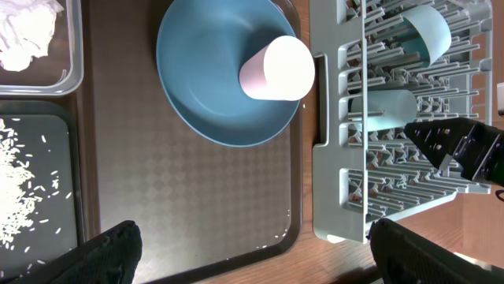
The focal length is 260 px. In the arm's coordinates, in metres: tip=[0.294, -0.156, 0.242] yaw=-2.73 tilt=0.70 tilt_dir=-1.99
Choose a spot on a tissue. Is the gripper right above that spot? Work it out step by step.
Tissue: pixel (27, 15)
Going straight down, the gripper lands at: (142, 168)
Gap right in the image ≈ -0.099 m
Gap up in the image ≈ 0.138 m
Image right, in the arm's axes = (cos(yaw), sin(yaw)) = (cos(-2.73), sin(-2.73)) = (-0.916, -0.400)
Image up, in the arm's axes = (-sin(yaw), cos(yaw)) = (0.400, -0.916)
Move = gap right × image right + gap up × image up = -0.099 × (-0.916, -0.400) + 0.138 × (0.400, -0.916) = (0.146, -0.087) m
Target = tip + move = (0.294, -0.156) + (0.146, -0.087) = (0.440, -0.243) m
Length of the move = √(0.146² + (-0.087)²) = 0.170 m
Lined up (within 0.02 m)? 0.170 ≥ 0.02, so no
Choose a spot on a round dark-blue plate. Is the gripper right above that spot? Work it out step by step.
Round dark-blue plate: pixel (216, 31)
Going straight down, the gripper lands at: (142, 168)
Gap right in the image ≈ 0.089 m
Gap up in the image ≈ 0.181 m
Image right, in the arm's axes = (cos(yaw), sin(yaw)) = (cos(-2.73), sin(-2.73)) = (-0.916, -0.400)
Image up, in the arm's axes = (-sin(yaw), cos(yaw)) = (0.400, -0.916)
Move = gap right × image right + gap up × image up = 0.089 × (-0.916, -0.400) + 0.181 × (0.400, -0.916) = (-0.009, -0.201) m
Target = tip + move = (0.294, -0.156) + (-0.009, -0.201) = (0.285, -0.357) m
Length of the move = √((-0.009)² + (-0.201)²) = 0.201 m
Lined up (within 0.02 m)? 0.201 ≥ 0.02, so no
